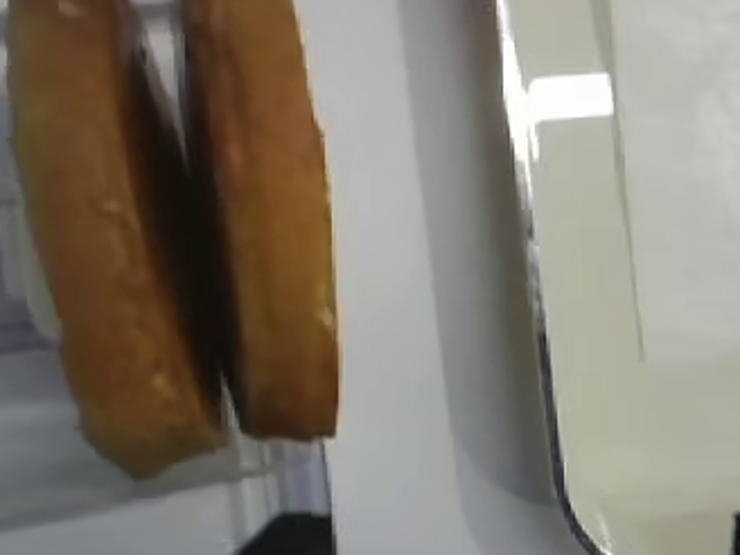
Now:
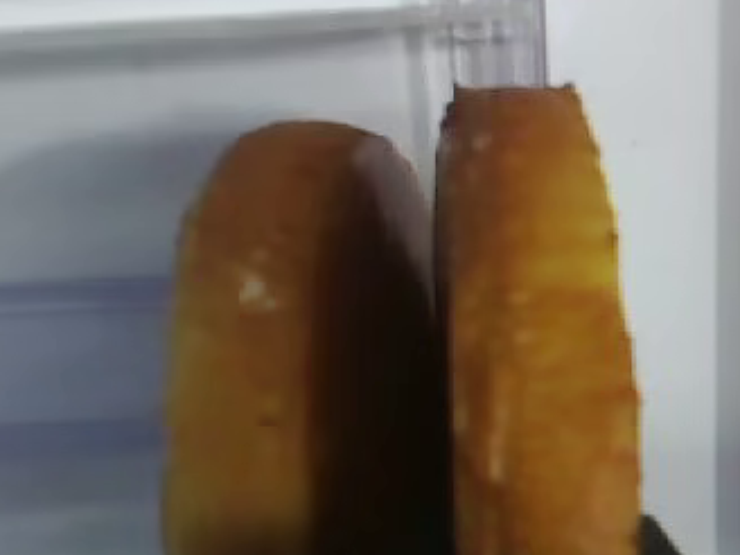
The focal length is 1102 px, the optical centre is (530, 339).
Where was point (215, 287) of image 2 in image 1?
[45, 11]
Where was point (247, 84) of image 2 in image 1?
hidden
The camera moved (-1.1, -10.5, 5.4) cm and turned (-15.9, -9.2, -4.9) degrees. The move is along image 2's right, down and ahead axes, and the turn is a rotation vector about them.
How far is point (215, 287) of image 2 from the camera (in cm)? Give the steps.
In image 1: (45, 11)
Lens distortion: small
Corrected for the turn = (45, 11) rotated by (15.9, 9.2, 4.9) degrees = (240, -369)
Parallax in y = -369 - 287 = -656 px
Pixels from centre = -369 - 339 = -708 px
Depth = (focal length * move down - pixels from centre * move ahead) / parallax = (1102 * (-10.5) - (-708) * 5.4) / (-656) = (-11571 - (-3823.2)) / (-656) = -7747.8 / (-656) = 11.8 cm
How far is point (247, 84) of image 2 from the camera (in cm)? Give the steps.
In image 1: hidden, so can't triangulate
Depth ~ 19.9 cm
